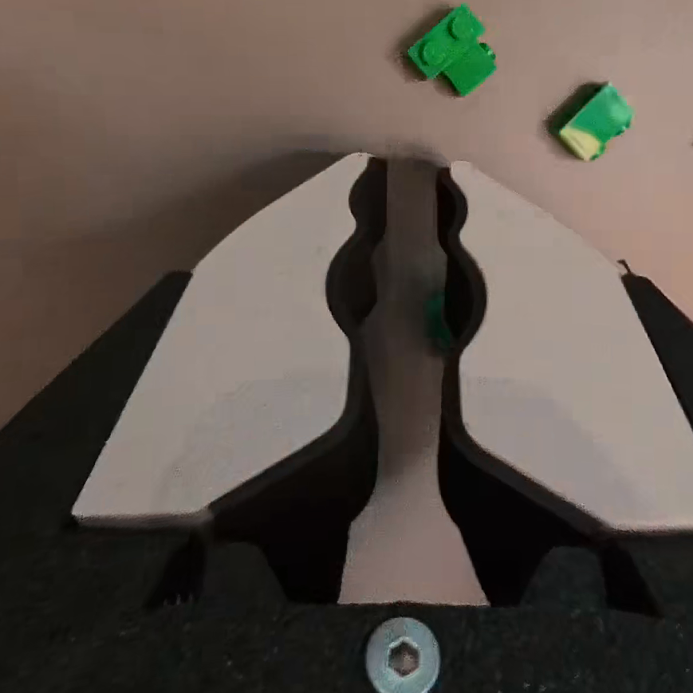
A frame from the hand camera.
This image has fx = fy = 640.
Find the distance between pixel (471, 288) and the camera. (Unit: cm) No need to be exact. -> Pixel (471, 288) sits 9 cm from the camera.
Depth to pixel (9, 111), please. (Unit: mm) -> Relative to the camera, pixel (9, 111) sits at a depth of 138 mm.
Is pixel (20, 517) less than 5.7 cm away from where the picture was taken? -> No
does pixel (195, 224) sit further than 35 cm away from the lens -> No
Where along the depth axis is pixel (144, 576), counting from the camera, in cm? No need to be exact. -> Pixel (144, 576) sits 7 cm from the camera.
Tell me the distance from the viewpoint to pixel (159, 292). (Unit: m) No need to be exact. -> In camera coordinates, pixel (159, 292) has a depth of 0.09 m.
